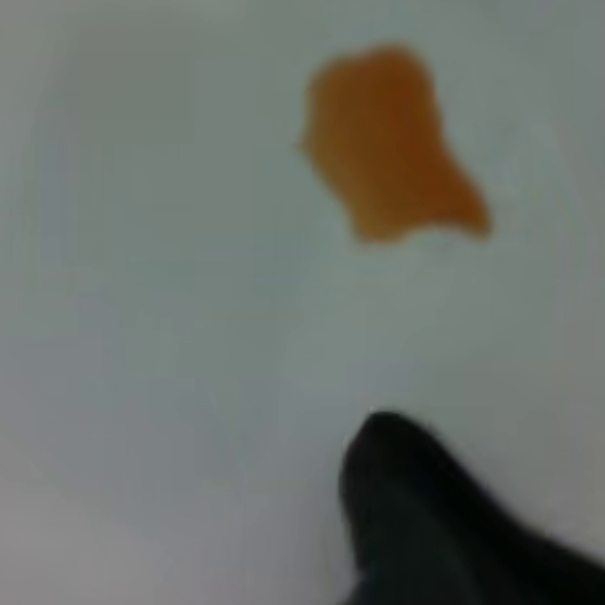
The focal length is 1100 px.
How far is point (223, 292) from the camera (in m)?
0.25
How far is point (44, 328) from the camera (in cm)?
24.4
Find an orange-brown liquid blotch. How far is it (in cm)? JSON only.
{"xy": [374, 139], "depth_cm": 27.2}
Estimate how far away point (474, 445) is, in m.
0.24
